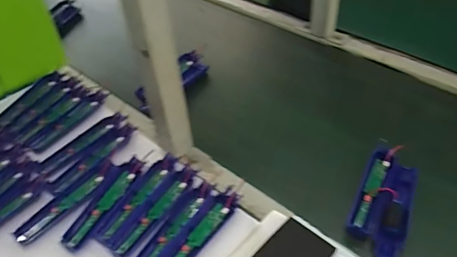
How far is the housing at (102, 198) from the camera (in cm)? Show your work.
Edge pixels: (136, 158), (66, 247)
Physical size ≈ 16.7 cm
Apparent size = √((136 − 66)² + (247 − 158)²) = 113 px
Focal length ≈ 400 px
Distance from the camera = focal length × physical size ÷ apparent size = 400 × 16.7 ÷ 113 = 59.1 cm
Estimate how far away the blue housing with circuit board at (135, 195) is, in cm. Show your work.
Edge pixels: (173, 157), (98, 241)
Physical size ≈ 16.5 cm
Apparent size = √((173 − 98)² + (241 − 157)²) = 113 px
Distance from the camera = focal length × physical size ÷ apparent size = 400 × 16.5 ÷ 113 = 58.4 cm
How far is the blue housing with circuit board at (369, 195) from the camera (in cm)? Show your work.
Edge pixels: (396, 146), (358, 238)
Physical size ≈ 14.7 cm
Apparent size = √((396 − 358)² + (238 − 146)²) = 100 px
Distance from the camera = focal length × physical size ÷ apparent size = 400 × 14.7 ÷ 100 = 58.8 cm
